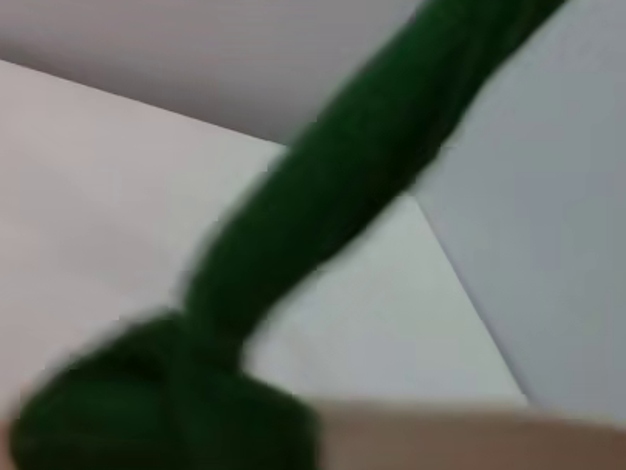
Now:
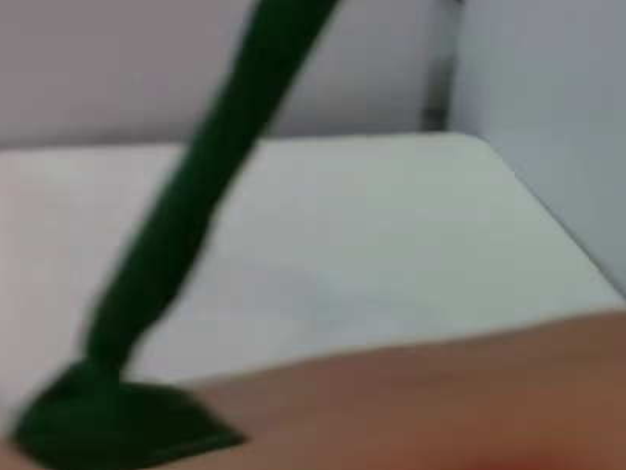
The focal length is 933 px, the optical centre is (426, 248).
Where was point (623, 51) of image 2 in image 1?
[606, 142]
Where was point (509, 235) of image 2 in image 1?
[418, 288]
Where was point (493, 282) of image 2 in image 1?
[394, 333]
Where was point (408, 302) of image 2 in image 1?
[301, 327]
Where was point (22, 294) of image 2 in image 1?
out of view
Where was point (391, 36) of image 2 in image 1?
[352, 36]
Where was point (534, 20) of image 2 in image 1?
[510, 76]
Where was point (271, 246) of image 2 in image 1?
[160, 213]
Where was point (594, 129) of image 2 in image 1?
[544, 208]
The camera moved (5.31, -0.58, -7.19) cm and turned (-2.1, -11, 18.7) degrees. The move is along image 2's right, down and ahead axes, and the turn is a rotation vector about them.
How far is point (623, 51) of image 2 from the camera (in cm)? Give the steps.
In image 1: (606, 142)
Lens distortion: small
Without the rotation = (606, 142) rotated by (2.1, 11, -18.7) degrees = (747, 15)
Disparity in x = 747 - 623 = 124 px
Pixels from centre = 747 - 426 = 321 px
Depth = (focal length * move right - pixels from centre * move ahead) / disparity = (933 * 5.31 - 321 * (-7.19)) / 124 = (4954.23 - (-2307.99)) / 124 = 7262.22 / 124 = 58.6 cm
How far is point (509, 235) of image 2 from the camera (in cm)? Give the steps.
In image 1: (418, 288)
Lens distortion: small
Without the rotation = (418, 288) rotated by (2.1, 11, -18.7) degrees = (604, 226)
Disparity in x = 604 - 509 = 95 px
Pixels from centre = 604 - 426 = 178 px
Depth = (focal length * move right - pixels from centre * move ahead) / disparity = (933 * 5.31 - 178 * (-7.19)) / 95 = (4954.23 - (-1279.82)) / 95 = 6234.05 / 95 = 65.6 cm
